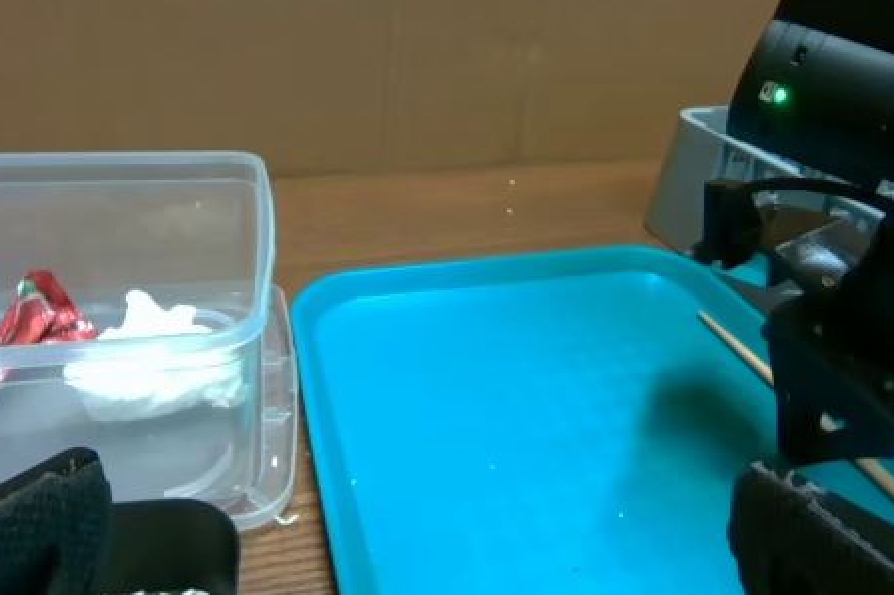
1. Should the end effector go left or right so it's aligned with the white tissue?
Left.
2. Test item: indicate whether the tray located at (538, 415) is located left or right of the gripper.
Right.
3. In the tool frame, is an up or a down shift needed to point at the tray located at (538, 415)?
Down.
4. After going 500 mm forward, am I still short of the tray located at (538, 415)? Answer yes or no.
No.
